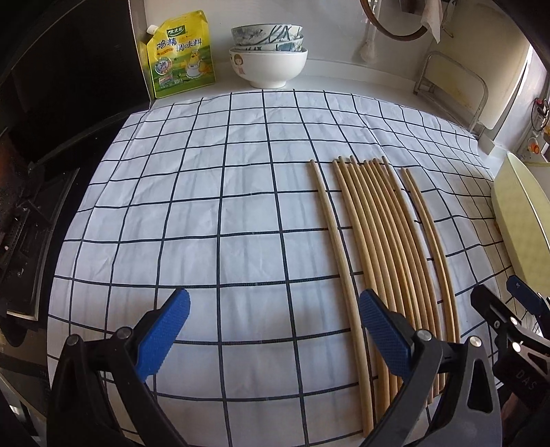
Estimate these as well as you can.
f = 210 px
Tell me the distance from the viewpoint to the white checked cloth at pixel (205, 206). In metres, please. about 0.170 m
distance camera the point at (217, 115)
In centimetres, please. about 24.5 cm
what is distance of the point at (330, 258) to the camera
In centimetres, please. about 14.9 cm
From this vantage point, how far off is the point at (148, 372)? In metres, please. about 0.057 m
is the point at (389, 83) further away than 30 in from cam nope
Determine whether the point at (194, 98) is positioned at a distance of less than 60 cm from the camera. yep
